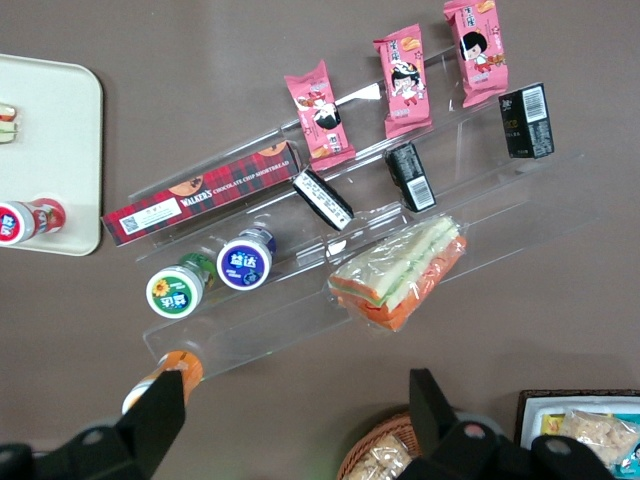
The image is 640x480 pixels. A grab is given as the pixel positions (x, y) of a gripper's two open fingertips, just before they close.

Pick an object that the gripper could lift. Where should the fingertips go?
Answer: [[375, 94], [427, 83]]

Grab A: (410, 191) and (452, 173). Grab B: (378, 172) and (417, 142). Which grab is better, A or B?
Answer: B

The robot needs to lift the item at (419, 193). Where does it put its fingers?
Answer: [[386, 187], [427, 168]]

